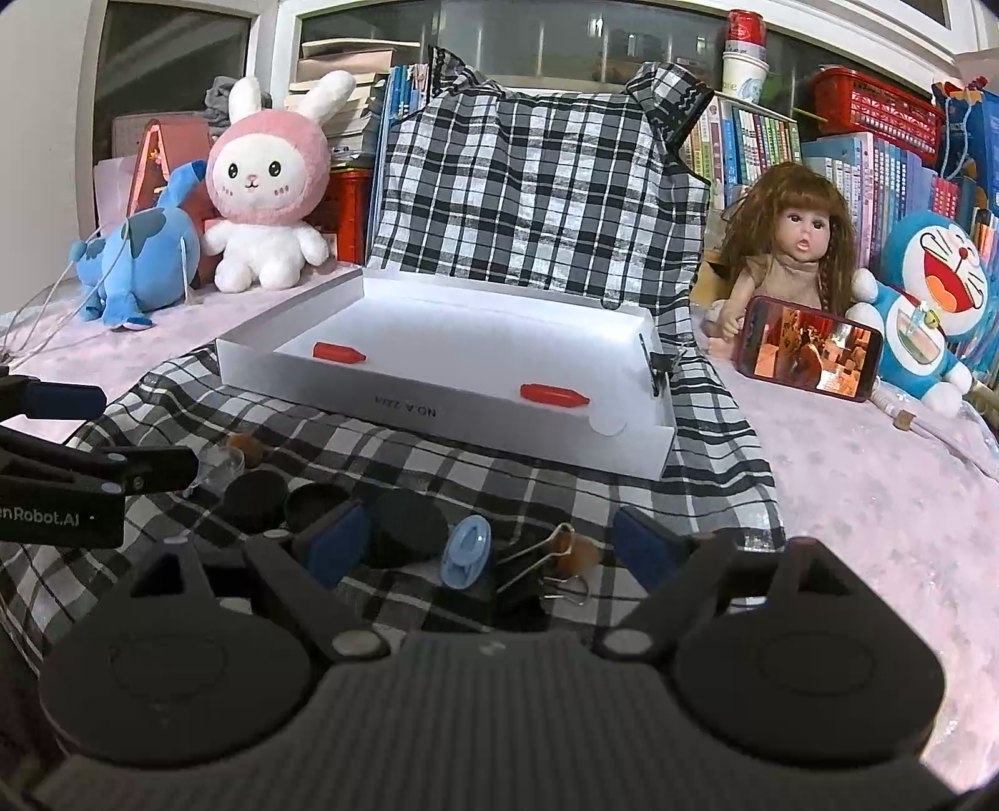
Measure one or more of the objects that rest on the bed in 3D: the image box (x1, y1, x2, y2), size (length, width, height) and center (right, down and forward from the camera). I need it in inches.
1. black round object: [365, 489, 450, 568]; [1.3, 1.2, 0.6]; [-1.5, 2.1, 7.5] in

